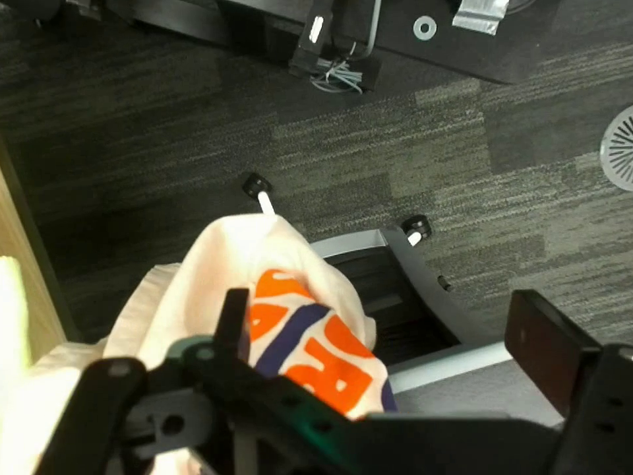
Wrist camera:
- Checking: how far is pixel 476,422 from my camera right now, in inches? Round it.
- 4 in
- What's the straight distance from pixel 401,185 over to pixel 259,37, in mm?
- 529 mm
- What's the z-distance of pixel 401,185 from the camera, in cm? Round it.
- 133 cm
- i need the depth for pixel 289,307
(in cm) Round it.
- 25 cm
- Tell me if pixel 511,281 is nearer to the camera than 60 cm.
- no
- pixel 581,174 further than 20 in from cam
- yes
